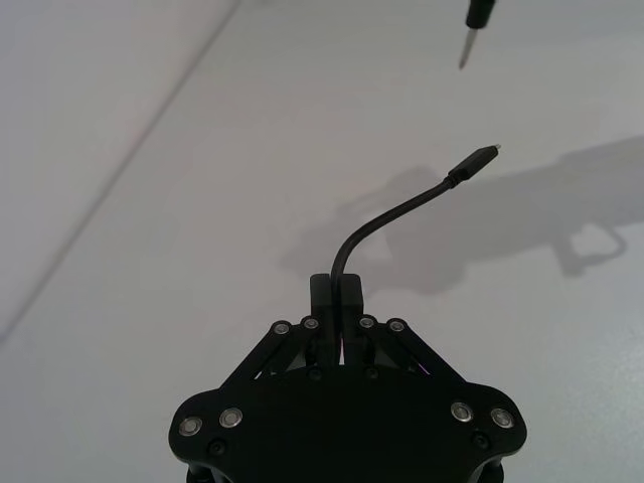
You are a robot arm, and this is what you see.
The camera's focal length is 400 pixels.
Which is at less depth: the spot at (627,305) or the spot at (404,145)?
The spot at (627,305)
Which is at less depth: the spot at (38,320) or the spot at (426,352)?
The spot at (426,352)
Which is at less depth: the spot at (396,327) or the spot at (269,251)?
The spot at (396,327)
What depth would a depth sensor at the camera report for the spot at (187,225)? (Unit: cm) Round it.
33 centimetres
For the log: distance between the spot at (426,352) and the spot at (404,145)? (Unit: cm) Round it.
22 centimetres
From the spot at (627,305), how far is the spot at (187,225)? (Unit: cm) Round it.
30 centimetres
